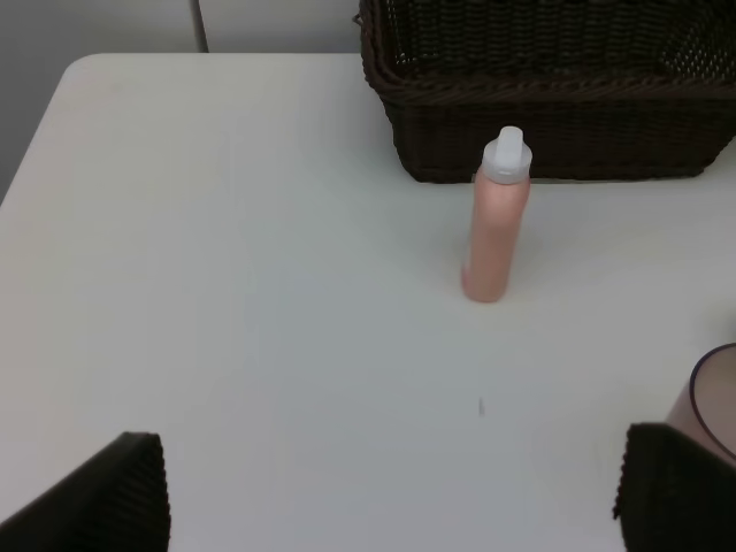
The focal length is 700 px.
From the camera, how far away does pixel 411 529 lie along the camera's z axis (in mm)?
366

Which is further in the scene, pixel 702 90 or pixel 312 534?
pixel 702 90

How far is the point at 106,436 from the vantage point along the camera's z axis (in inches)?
15.80

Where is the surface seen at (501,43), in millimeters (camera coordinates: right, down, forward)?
(111, -206, 610)

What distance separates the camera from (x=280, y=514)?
0.371 meters

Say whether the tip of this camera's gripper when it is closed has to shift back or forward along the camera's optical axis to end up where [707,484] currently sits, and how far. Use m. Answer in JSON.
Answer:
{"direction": "back", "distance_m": 0.028}

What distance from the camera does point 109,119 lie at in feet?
1.944

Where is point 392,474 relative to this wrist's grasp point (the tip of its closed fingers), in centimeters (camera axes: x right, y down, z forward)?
(0.7, 7.7, 26.2)

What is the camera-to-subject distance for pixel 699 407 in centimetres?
32.1

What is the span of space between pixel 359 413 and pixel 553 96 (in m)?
0.240

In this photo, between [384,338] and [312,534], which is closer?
[312,534]

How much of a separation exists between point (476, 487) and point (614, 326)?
148mm

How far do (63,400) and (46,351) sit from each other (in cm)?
4.1

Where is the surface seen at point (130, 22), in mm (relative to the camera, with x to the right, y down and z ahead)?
(-231, -244, 668)

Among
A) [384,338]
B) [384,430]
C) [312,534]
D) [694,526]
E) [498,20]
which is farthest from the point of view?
[498,20]

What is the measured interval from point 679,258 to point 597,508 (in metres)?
0.204

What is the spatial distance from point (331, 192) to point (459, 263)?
0.389ft

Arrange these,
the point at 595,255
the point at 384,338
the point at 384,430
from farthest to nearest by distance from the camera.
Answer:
the point at 595,255
the point at 384,338
the point at 384,430

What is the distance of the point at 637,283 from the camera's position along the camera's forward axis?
0.478 m

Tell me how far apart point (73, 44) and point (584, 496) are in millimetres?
616

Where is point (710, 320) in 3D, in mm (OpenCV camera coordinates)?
(218, 26, 456)

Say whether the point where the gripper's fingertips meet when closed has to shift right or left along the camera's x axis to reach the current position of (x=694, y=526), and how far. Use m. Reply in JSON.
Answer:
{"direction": "right", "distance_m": 0.041}

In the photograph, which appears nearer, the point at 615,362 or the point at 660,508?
the point at 660,508

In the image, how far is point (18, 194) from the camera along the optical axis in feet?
1.744

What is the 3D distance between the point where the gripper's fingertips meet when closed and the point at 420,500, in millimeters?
268

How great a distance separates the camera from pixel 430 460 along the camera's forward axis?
39.1 centimetres

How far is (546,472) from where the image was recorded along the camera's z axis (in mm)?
388
